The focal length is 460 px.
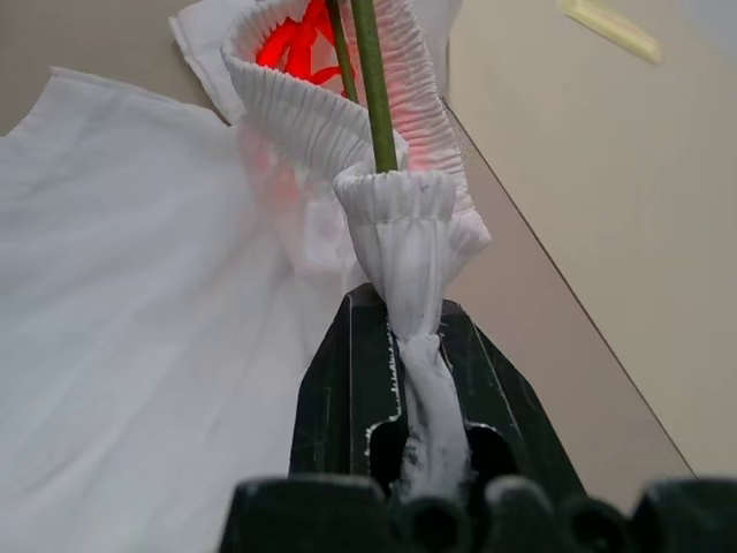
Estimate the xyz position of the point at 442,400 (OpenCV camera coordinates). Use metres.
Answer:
(0.011, 0.017, 0.061)

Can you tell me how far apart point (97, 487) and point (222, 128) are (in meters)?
0.193

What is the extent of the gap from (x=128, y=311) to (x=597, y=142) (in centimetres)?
38.9

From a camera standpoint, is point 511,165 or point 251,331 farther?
point 511,165

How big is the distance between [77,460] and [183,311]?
74 mm

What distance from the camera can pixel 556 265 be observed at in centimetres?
31.1

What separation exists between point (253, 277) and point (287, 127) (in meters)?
0.128

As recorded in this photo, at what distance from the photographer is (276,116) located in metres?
0.115

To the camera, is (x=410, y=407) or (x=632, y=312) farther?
(x=632, y=312)

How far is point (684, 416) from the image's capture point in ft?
0.934

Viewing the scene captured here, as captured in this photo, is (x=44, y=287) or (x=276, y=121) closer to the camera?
(x=276, y=121)

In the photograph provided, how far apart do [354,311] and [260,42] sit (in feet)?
0.313

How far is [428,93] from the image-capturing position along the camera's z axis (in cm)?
12.8

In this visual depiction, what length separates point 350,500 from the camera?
50 mm

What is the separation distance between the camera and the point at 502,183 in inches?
13.02

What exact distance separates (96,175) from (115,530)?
0.168 meters

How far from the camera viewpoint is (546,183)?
1.146ft

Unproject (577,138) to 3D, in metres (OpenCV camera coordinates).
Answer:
(0.184, -0.118, 0.390)

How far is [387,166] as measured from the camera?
0.091m

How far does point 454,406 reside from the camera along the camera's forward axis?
6.0cm

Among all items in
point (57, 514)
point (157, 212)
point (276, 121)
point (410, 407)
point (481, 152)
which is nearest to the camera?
point (410, 407)

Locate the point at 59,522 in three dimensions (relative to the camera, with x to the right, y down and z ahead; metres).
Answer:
(-0.113, 0.092, 0.167)

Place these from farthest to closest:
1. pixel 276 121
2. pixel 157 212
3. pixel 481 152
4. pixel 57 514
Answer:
pixel 481 152, pixel 157 212, pixel 57 514, pixel 276 121
